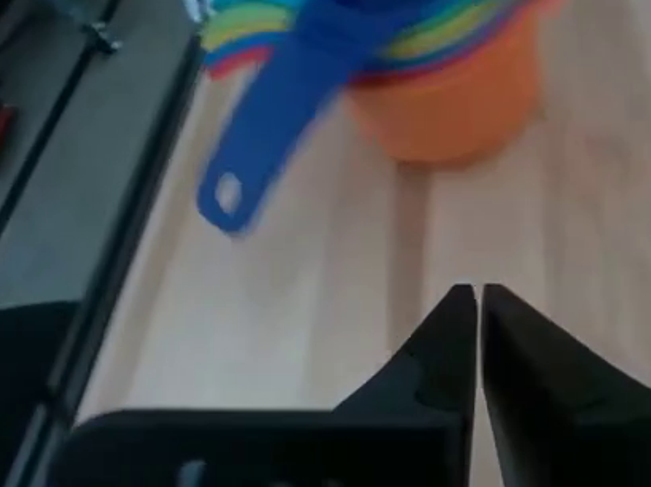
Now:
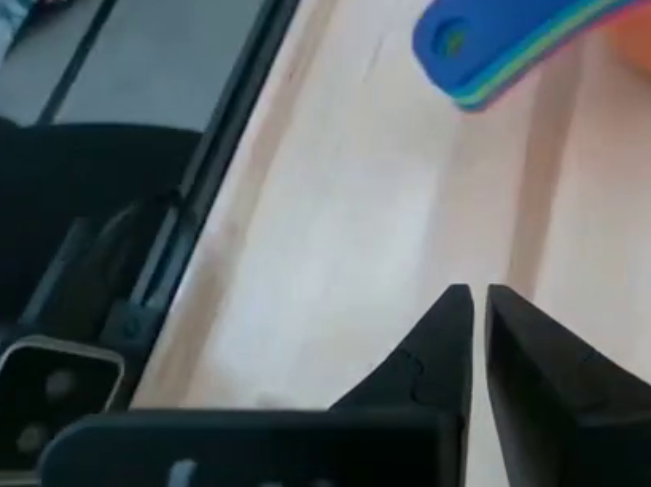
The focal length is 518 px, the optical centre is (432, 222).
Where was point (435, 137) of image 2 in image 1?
[306, 272]
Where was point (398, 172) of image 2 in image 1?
[274, 314]
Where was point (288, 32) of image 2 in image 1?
[160, 194]
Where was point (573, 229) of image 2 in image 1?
hidden
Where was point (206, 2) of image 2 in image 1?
[123, 164]
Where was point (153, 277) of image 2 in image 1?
[20, 482]
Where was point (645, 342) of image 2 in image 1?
hidden
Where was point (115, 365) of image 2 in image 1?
out of view
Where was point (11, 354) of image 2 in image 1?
out of view
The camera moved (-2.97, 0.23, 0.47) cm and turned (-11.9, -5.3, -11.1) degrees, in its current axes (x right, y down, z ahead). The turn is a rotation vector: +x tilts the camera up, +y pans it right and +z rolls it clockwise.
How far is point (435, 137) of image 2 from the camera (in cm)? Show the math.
Match in image 1: (306, 272)
Lens distortion: small
With the camera's turn undone = (306, 272) rotated by (11.9, 5.3, 11.1) degrees = (358, 144)
Parallax in x = 358 - 435 = -77 px
Pixels from centre = 358 - 432 = -74 px
Depth = (focal length * move right - pixels from centre * move ahead) / parallax = (518 * (-2.97) - (-74) * 0.47) / (-77) = (-1538.46 - (-34.78)) / (-77) = -1503.68 / (-77) = 19.5 cm
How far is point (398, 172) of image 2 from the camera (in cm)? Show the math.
Match in image 1: (274, 314)
Lens distortion: small
With the camera's turn undone = (274, 314) rotated by (11.9, 5.3, 11.1) degrees = (322, 179)
Parallax in x = 322 - 398 = -76 px
Pixels from centre = 322 - 432 = -110 px
Depth = (focal length * move right - pixels from centre * move ahead) / parallax = (518 * (-2.97) - (-110) * 0.47) / (-76) = (-1538.46 - (-51.7)) / (-76) = -1486.76 / (-76) = 19.6 cm
